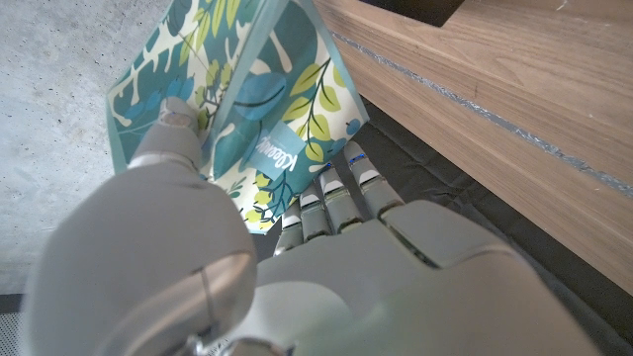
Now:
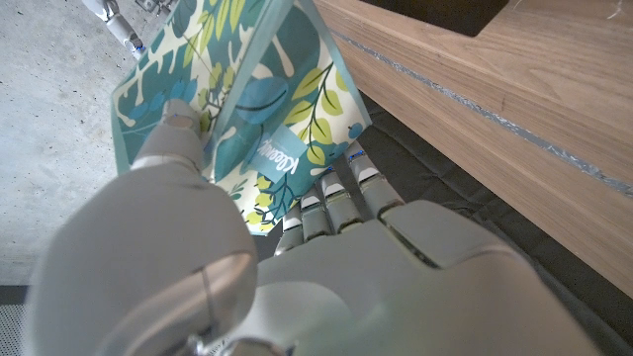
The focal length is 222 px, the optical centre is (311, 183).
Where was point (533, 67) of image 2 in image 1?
[499, 56]
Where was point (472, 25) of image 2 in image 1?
[438, 16]
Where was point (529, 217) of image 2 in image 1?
[504, 198]
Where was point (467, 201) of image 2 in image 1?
[448, 186]
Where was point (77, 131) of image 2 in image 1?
[55, 130]
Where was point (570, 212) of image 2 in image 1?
[537, 190]
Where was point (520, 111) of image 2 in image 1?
[490, 97]
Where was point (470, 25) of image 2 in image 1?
[437, 16]
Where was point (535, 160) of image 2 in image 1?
[506, 143]
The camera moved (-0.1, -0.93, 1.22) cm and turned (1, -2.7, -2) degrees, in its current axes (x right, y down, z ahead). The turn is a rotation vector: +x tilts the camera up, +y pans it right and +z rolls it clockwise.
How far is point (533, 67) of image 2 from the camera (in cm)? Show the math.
Match in image 1: (499, 56)
Lens distortion: small, but non-square pixels can throw off triangulation
Depth: about 20.9 cm
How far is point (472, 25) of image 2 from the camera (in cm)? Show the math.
Match in image 1: (438, 16)
Lens distortion: small, but non-square pixels can throw off triangulation
Depth: about 13.2 cm
